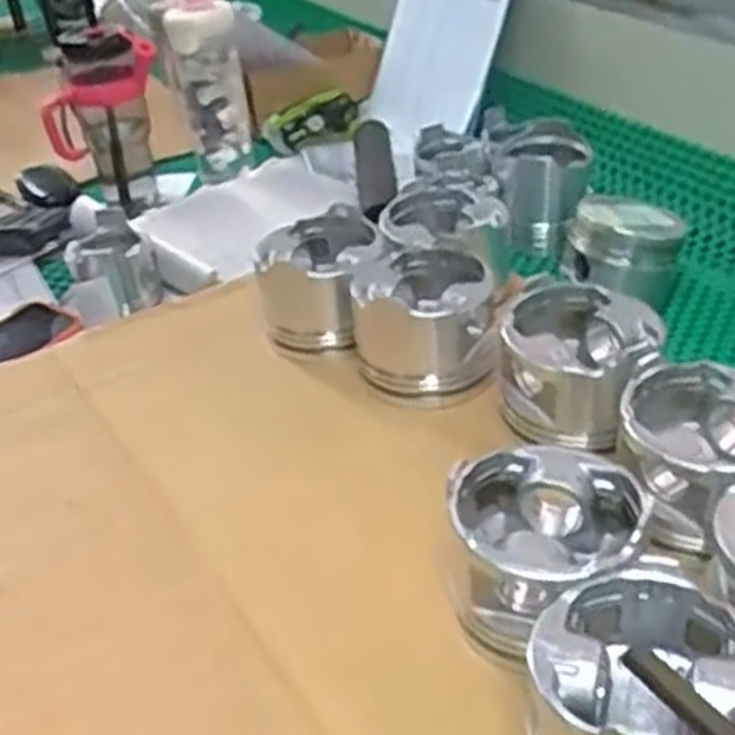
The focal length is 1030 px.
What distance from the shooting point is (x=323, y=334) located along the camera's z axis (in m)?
0.829

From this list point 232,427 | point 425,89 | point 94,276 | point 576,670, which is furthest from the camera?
point 425,89

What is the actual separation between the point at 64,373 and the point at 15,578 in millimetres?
220

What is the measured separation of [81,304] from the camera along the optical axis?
3.617 ft

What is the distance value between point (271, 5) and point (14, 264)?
3.338 feet

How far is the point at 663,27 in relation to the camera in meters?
1.284

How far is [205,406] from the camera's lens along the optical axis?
0.811 m

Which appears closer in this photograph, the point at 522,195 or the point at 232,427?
the point at 232,427

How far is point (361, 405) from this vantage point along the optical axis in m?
0.790

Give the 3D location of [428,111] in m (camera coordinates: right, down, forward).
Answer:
(0.085, -0.359, 1.468)

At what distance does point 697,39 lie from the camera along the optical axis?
1.277 m

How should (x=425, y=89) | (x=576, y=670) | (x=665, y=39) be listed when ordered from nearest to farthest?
(x=576, y=670), (x=665, y=39), (x=425, y=89)

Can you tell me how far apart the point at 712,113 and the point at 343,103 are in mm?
491

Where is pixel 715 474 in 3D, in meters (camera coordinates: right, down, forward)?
(0.190, 0.058, 0.572)

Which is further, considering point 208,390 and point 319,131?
point 319,131

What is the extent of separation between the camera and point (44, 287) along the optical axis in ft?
3.731

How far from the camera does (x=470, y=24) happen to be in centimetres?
141.2

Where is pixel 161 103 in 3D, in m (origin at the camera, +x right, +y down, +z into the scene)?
(-0.285, -0.366, 1.432)

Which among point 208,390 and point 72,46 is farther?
point 72,46

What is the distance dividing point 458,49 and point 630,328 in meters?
0.839

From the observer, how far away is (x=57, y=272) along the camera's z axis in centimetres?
118.2

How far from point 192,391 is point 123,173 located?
27.60 inches

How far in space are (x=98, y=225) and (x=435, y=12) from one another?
0.630 meters
